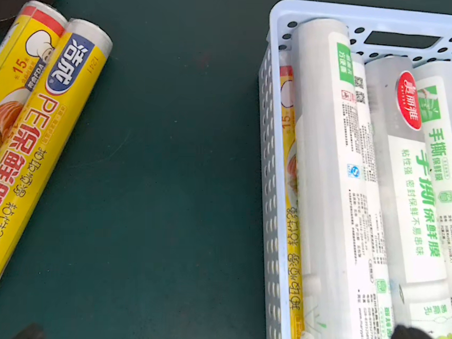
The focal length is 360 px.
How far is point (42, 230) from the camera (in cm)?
28.8
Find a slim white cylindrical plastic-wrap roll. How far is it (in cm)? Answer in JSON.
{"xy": [343, 296], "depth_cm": 22.2}
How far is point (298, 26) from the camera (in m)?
0.296
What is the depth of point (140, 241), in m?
0.295
